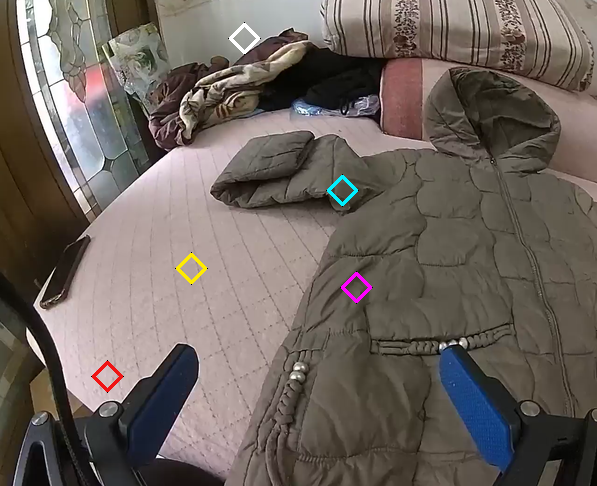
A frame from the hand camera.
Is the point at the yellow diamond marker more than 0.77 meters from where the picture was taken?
no
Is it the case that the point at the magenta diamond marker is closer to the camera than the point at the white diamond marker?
yes
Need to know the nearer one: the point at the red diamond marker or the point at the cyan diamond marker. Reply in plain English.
The point at the red diamond marker is nearer.
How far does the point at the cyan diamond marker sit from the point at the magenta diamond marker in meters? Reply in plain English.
Looks like 0.152 meters.
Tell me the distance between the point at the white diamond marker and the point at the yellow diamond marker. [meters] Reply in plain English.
About 0.936 meters.
